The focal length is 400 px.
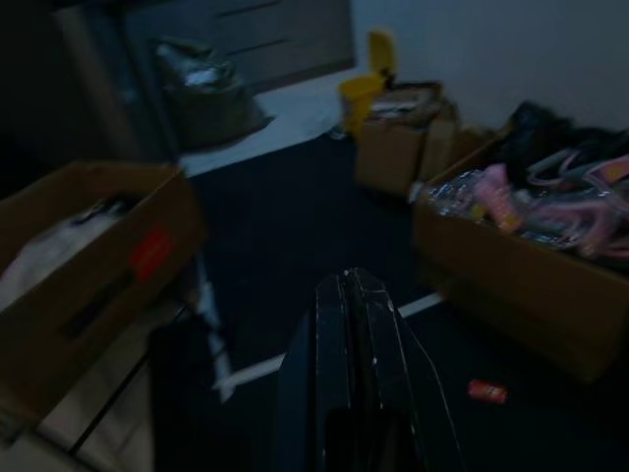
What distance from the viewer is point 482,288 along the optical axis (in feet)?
3.26

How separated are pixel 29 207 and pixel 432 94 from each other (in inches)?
50.03

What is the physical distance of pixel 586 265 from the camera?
2.515 ft

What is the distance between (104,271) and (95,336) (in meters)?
0.11

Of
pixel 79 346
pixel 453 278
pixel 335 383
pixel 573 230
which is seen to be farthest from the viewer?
pixel 453 278

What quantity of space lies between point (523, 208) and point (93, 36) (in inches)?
40.96

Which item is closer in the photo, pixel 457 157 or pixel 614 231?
pixel 614 231

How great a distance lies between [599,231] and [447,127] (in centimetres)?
63.7

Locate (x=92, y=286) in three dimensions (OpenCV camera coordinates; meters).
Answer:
(-0.354, 0.083, 0.633)

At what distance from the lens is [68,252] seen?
737 millimetres

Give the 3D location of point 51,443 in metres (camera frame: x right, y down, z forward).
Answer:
(-0.494, 0.388, 0.749)

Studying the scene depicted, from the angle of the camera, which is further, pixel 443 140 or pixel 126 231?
pixel 443 140

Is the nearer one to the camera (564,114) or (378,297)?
(378,297)

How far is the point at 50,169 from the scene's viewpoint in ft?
3.26

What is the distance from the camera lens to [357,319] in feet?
0.27

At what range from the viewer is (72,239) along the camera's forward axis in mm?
749

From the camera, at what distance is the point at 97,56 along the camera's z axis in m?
0.92

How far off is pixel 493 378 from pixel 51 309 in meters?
0.90

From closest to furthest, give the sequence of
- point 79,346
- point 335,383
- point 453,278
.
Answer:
1. point 335,383
2. point 79,346
3. point 453,278

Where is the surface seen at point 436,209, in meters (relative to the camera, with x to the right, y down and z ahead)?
(0.280, -0.057, 0.961)

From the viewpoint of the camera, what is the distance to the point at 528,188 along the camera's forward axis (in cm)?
98.2

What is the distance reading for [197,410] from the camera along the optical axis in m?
1.00

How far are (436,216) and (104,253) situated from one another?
2.328 ft
